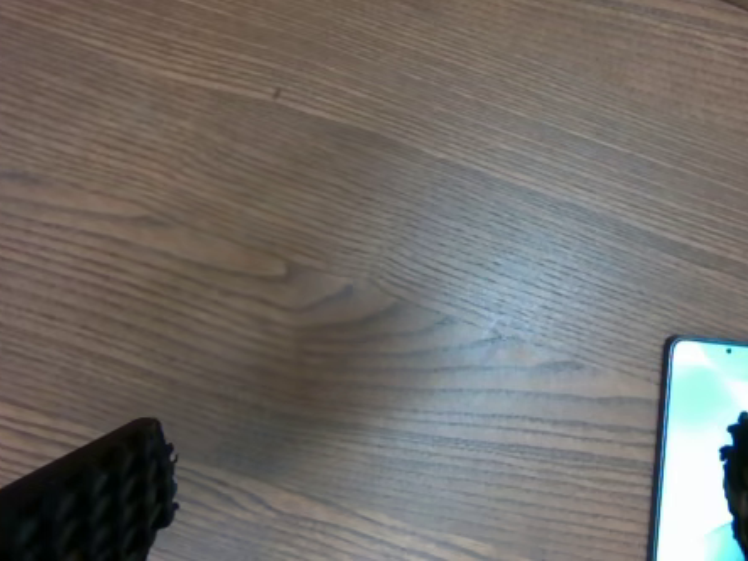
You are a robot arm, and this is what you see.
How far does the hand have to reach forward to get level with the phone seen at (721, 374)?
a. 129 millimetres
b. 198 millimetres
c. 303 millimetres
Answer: b. 198 millimetres
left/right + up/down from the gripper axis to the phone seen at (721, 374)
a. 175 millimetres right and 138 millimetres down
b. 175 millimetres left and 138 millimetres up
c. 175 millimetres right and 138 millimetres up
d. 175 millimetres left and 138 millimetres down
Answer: a. 175 millimetres right and 138 millimetres down
